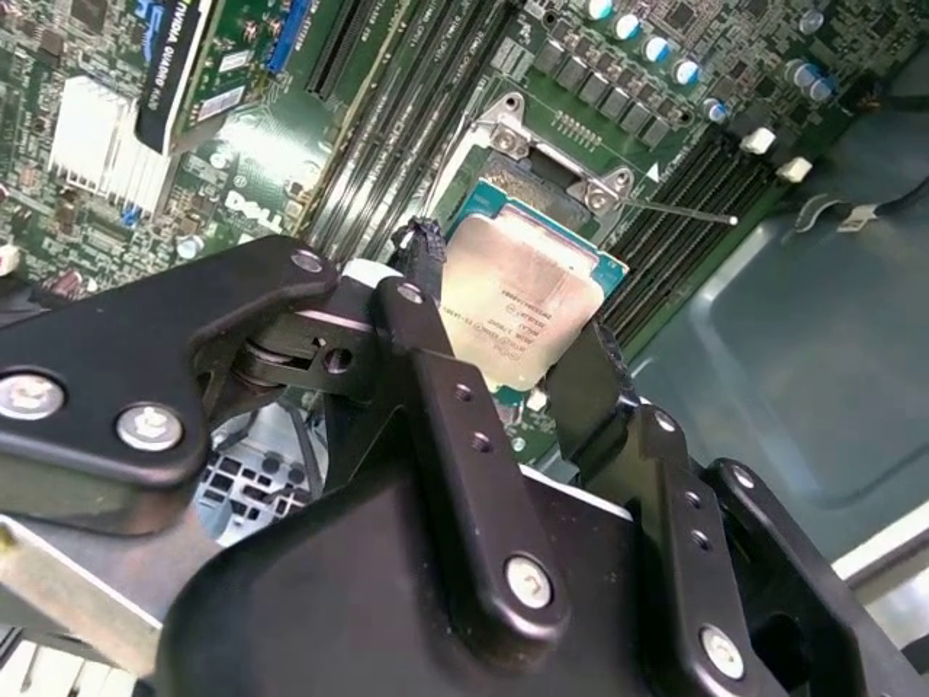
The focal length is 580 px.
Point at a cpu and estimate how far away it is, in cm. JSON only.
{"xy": [530, 283], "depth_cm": 14.9}
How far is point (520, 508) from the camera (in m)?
0.072
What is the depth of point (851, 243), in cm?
20.7
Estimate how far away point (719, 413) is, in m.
0.224
